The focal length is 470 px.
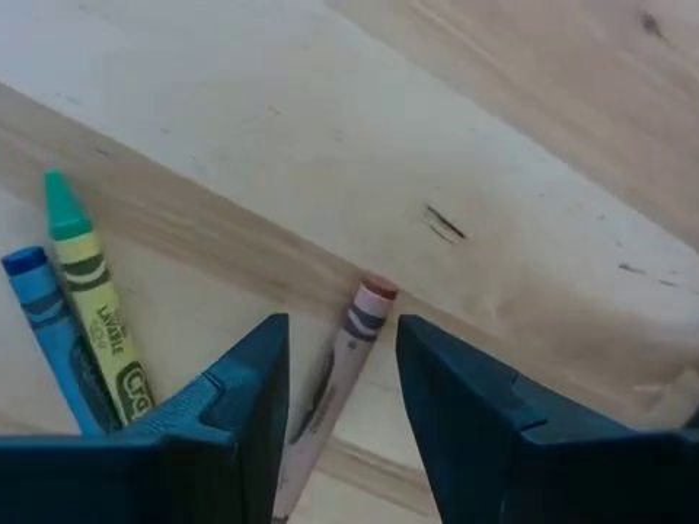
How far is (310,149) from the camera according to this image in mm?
101

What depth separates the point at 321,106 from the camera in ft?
0.325

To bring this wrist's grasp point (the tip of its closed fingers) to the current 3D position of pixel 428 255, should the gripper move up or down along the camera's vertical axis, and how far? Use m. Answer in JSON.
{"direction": "up", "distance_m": 0.020}

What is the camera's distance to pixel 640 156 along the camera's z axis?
0.114m

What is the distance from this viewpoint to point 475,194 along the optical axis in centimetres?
11.0

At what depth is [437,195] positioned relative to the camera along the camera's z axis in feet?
0.358

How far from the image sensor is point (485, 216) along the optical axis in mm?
113

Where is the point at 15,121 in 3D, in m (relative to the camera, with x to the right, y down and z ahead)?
(-0.067, -0.028, 0.090)

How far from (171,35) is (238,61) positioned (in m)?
0.014

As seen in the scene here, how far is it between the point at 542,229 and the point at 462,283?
0.074ft

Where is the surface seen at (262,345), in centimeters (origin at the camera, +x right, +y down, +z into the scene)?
(-1.6, 1.5, 8.6)

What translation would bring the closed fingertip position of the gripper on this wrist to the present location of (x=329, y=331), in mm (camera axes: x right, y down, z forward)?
(-7, -2, 6)

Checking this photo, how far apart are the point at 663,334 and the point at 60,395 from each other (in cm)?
15.4

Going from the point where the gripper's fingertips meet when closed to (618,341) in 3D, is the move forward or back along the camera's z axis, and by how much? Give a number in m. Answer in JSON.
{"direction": "forward", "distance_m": 0.019}

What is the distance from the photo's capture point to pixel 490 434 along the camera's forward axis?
0.068 meters

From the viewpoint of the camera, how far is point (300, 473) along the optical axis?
126 mm

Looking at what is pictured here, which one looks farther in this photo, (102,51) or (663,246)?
(663,246)

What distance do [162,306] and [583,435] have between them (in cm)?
8.6

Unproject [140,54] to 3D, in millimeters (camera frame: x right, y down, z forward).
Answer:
(-41, -41, 90)

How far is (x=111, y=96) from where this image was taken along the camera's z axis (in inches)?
3.61

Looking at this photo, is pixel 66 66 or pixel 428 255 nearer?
pixel 66 66

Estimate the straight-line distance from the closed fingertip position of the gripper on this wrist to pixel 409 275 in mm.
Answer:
20

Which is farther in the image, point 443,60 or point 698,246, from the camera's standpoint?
point 698,246

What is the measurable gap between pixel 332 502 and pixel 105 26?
0.128 metres

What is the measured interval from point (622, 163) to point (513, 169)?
2.6cm
